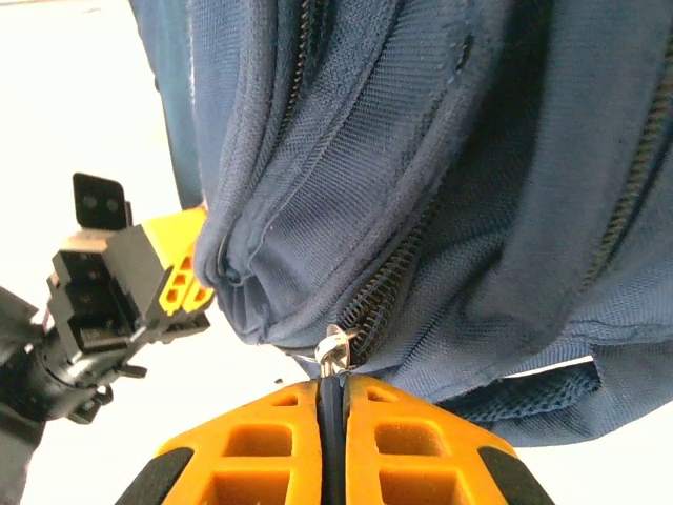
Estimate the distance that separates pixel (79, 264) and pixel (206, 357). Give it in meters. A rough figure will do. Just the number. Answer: 0.44
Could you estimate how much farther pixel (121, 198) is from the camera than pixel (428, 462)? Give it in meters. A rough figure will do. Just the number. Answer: 0.23
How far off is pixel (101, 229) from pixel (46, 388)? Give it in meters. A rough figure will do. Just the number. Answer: 0.11
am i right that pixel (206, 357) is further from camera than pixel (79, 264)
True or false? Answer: true
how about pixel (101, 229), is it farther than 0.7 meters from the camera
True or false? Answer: false
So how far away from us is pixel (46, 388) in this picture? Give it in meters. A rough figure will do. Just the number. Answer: 0.26
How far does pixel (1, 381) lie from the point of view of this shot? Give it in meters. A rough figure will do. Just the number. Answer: 0.26
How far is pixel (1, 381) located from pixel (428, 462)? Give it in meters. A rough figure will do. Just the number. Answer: 0.30
